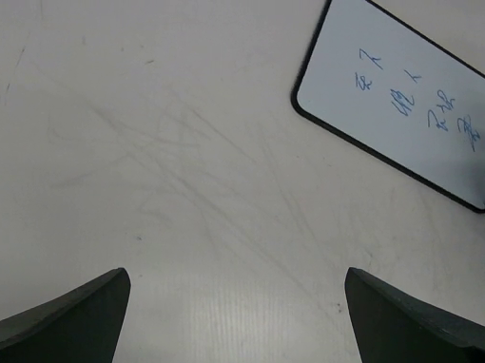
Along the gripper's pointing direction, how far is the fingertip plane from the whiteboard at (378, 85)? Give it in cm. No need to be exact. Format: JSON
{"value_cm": 35}
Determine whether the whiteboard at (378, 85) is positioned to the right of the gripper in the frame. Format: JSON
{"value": true}
